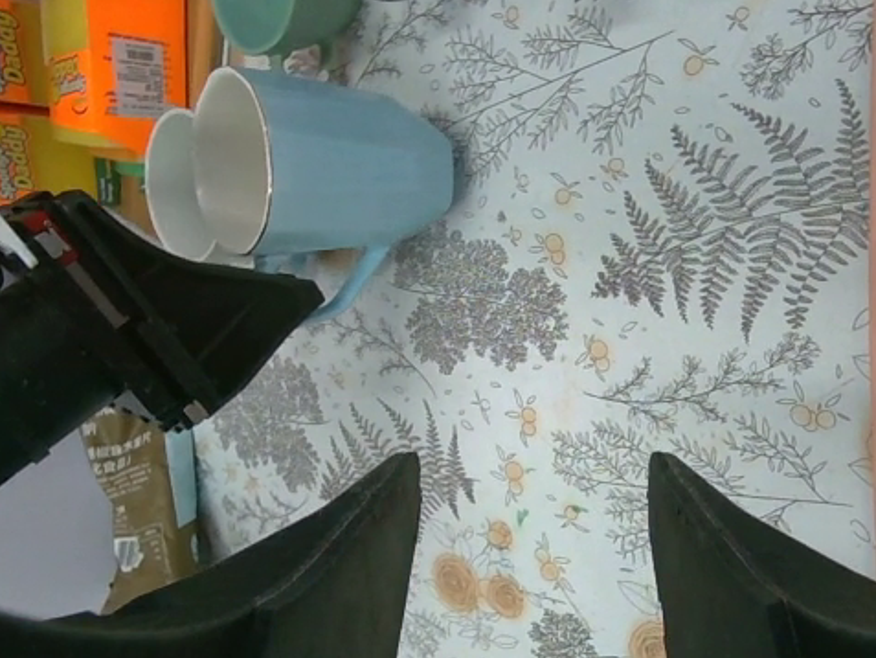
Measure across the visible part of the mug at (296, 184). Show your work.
Physical size ≈ 9.9 cm
Edge pixels: (245, 255), (365, 92)
Apparent size = √((365 - 245)² + (255 - 92)²) = 202 px
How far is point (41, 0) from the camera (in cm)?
49.5
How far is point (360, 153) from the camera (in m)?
0.339
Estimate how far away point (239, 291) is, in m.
0.320
